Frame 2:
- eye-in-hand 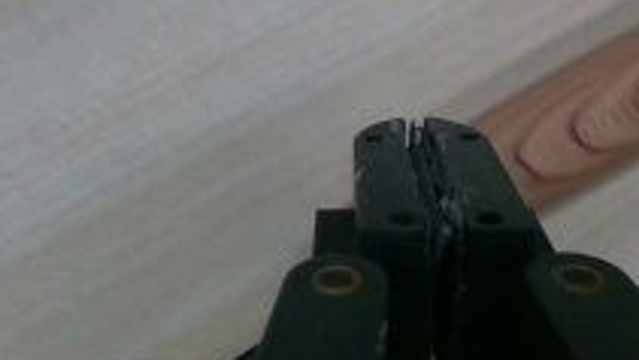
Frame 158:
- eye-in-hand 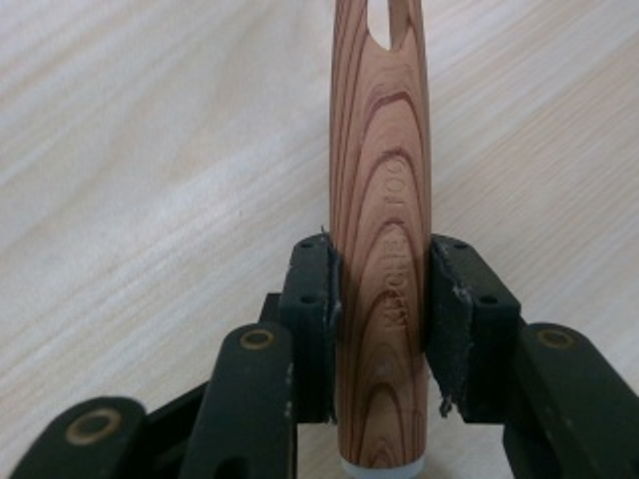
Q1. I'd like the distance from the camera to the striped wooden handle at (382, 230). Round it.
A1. around 9 cm

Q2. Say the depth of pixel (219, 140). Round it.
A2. around 13 cm

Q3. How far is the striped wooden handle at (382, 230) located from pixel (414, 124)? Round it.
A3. around 2 cm

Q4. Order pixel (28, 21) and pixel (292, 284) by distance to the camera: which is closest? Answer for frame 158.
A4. pixel (292, 284)

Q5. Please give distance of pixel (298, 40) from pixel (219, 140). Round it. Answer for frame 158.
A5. around 4 cm

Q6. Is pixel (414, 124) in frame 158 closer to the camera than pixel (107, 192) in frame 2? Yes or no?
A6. yes

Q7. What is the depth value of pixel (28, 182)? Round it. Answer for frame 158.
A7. around 13 cm

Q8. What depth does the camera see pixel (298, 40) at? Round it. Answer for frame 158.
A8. around 13 cm

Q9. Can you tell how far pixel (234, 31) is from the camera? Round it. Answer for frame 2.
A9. around 13 cm

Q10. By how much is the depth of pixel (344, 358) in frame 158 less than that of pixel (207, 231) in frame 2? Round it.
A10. 3 cm

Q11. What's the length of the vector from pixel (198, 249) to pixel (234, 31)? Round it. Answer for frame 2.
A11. around 4 cm

